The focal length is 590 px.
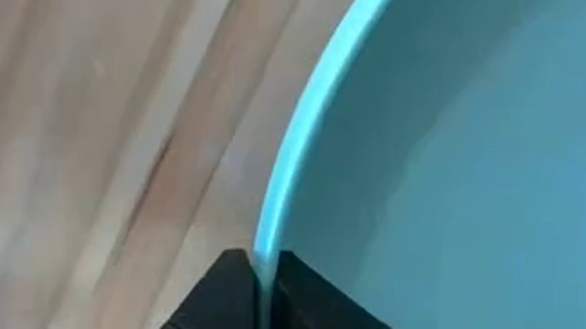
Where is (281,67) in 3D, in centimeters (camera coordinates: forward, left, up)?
(11.9, 0.3, 1.9)

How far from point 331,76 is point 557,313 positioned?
3.68 inches

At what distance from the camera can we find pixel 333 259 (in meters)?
0.122

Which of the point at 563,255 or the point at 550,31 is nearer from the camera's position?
the point at 550,31

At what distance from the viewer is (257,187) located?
12.6 cm

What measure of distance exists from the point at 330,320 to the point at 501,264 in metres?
0.079

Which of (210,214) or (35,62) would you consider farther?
(210,214)

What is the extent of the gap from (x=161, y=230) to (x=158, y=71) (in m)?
0.034

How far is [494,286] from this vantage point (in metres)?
0.144

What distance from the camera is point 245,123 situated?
0.395 ft

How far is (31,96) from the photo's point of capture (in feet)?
0.344

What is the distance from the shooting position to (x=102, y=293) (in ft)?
0.401

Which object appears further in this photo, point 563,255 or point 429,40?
point 563,255

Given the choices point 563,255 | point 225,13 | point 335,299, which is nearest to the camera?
point 335,299

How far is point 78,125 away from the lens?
0.359 ft

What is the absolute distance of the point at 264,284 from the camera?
0.304ft

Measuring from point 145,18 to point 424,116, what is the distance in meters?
0.058

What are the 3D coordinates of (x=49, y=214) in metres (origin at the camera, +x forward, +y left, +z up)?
(0.113, 0.049, -0.010)

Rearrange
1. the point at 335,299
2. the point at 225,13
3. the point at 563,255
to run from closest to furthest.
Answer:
the point at 335,299 → the point at 225,13 → the point at 563,255

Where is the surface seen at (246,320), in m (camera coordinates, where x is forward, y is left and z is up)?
(0.075, 0.006, -0.020)

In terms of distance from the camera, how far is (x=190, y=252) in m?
0.126
